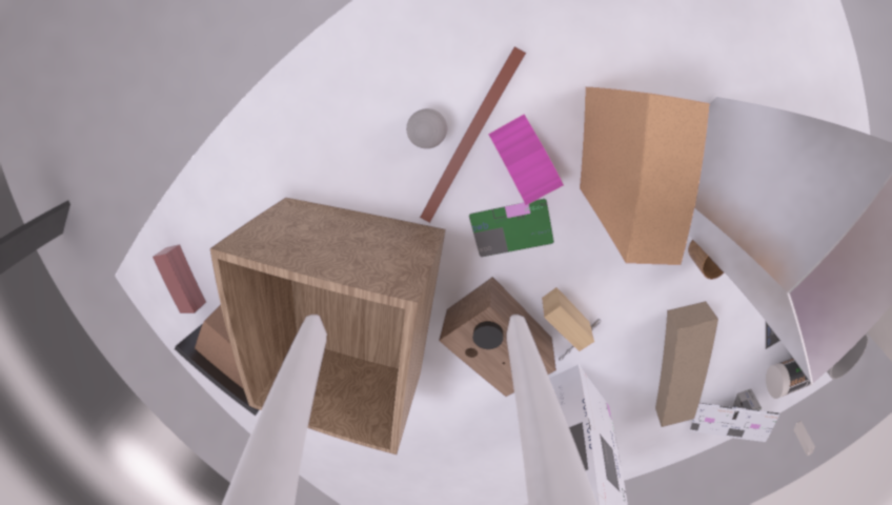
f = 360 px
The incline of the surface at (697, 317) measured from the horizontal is 90°.
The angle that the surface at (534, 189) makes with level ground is 25°.
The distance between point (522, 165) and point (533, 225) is 0.074 meters.
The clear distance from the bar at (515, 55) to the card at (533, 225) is 0.033 meters.
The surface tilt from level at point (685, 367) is 0°.
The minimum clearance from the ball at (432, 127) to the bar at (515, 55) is 0.017 meters.
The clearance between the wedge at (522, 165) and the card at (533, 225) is 0.008 meters.
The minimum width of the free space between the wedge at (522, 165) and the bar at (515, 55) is 0.007 meters.
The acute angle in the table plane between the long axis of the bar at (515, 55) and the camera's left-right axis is 63°.
